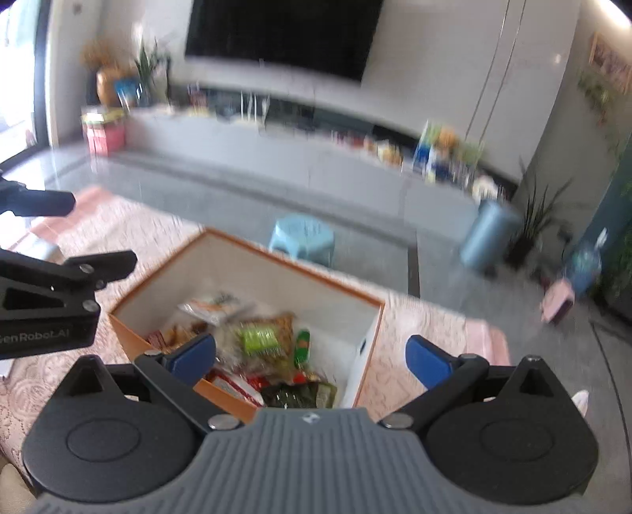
(1) For pixel (334, 125) and pixel (348, 40), whose distance to the camera is larger?
Solution: Pixel (334, 125)
(2) In three-dimensional space, how far apart are pixel (120, 129) and pixel (395, 302)? A rough figure will do.
Solution: Approximately 2.2 metres
(3) So how far away from us is pixel (240, 219) in this picture? A rough figure will do.
Solution: Approximately 1.4 metres
(4) Between pixel (348, 40) and pixel (493, 77), how far is it? A rough figure will do.
Solution: Approximately 0.8 metres
(5) Between pixel (120, 129) and pixel (395, 302), which is further from where the shot was taken?
Solution: Pixel (120, 129)
(6) What is the depth value of pixel (493, 77)? A rough figure will do.
Solution: Approximately 1.2 metres
(7) What's the depth of pixel (276, 48) in this frame? A rough figure will do.
Solution: Approximately 1.3 metres
